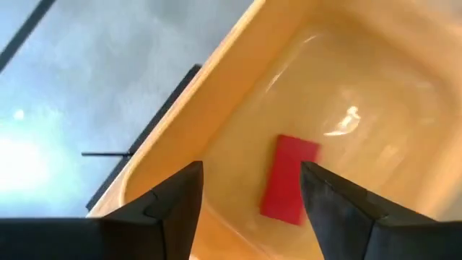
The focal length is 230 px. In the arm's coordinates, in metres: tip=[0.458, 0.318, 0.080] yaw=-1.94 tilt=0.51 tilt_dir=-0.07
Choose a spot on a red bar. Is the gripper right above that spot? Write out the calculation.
Red bar: pixel (289, 178)
Where the gripper would land: (261, 169)
Error right in the picture: about 0.021 m
Error up in the picture: about -0.006 m
Picture right, in the arm's axes = (cos(yaw), sin(yaw)) = (cos(-1.94), sin(-1.94)) = (-0.361, -0.933)
Picture up, in the arm's axes = (-sin(yaw), cos(yaw)) = (0.933, -0.361)
Move = error right * picture right + error up * picture up = 0.021 * (-0.361, -0.933) + (-0.006) * (0.933, -0.361) = (-0.013, -0.017) m
Target = tip + move = (0.458, 0.318) + (-0.013, -0.017) = (0.445, 0.301) m
Distance to move = sqrt((-0.013)^2 + (-0.017)^2) = 0.021 m
Lined up (within 0.02 m)? 0.021 >= 0.02, so no
